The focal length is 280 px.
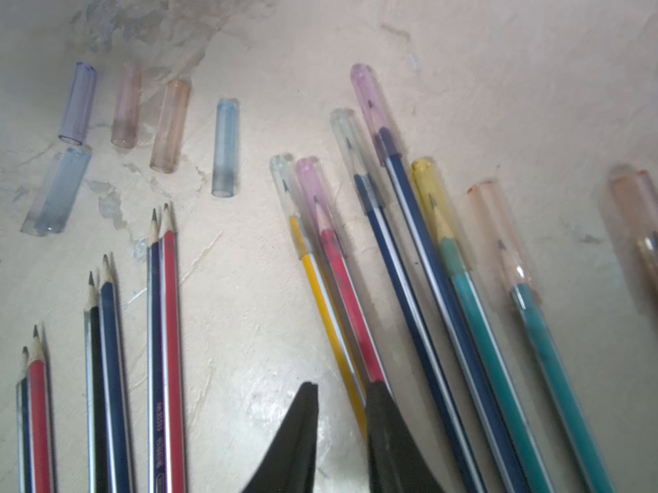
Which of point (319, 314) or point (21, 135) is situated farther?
point (21, 135)

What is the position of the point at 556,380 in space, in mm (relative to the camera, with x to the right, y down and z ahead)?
(79, 43, 93)

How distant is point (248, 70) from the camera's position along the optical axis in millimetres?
154

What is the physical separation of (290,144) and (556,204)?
0.392ft

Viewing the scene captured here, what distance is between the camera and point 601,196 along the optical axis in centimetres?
10.2

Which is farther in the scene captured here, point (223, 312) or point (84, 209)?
point (84, 209)

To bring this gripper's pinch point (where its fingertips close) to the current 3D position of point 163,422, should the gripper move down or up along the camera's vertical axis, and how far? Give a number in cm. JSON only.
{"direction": "down", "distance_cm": 2.4}

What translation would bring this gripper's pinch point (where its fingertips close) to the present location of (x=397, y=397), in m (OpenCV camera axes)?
(0.022, 0.006, 0.015)

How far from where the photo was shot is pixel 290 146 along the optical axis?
0.140m

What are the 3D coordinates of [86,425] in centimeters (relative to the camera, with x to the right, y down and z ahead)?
(-12.3, 8.5, 14.8)

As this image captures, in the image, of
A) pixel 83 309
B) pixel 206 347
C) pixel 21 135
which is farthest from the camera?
pixel 21 135

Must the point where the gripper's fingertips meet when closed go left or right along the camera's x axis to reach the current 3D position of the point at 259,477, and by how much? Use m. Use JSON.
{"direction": "left", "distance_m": 0.020}

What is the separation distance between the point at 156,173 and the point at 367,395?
0.507 ft

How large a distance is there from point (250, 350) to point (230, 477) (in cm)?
5.1

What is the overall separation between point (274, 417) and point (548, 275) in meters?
0.125

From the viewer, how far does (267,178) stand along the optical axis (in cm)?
14.1

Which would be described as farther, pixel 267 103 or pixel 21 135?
pixel 21 135

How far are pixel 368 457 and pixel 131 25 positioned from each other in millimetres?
262

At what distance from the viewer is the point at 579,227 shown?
0.337 feet

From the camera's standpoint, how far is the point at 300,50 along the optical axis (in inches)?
5.79

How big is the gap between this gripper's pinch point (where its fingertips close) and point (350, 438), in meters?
0.028

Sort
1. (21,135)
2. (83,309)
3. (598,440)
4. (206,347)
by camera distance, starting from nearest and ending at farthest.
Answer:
1. (598,440)
2. (206,347)
3. (83,309)
4. (21,135)

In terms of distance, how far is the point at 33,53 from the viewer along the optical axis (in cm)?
20.5

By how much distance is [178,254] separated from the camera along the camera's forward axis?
0.486ft

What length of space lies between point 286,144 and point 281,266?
5.8 cm

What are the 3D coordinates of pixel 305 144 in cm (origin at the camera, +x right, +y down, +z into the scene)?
(-1.1, -4.7, 13.8)

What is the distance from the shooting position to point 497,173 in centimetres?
11.3
